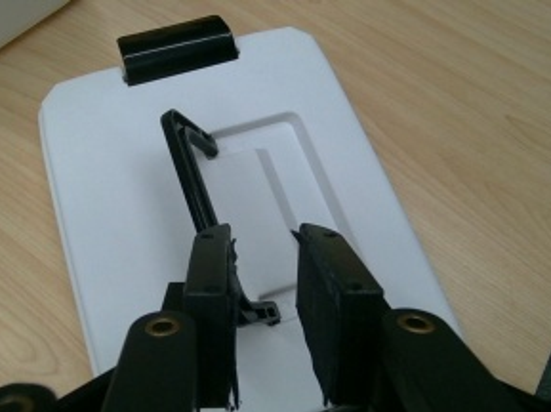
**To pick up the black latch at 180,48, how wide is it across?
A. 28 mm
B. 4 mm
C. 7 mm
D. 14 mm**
A

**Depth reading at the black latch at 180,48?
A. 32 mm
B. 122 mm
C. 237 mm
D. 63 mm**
C

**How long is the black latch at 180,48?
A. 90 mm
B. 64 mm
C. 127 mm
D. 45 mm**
B

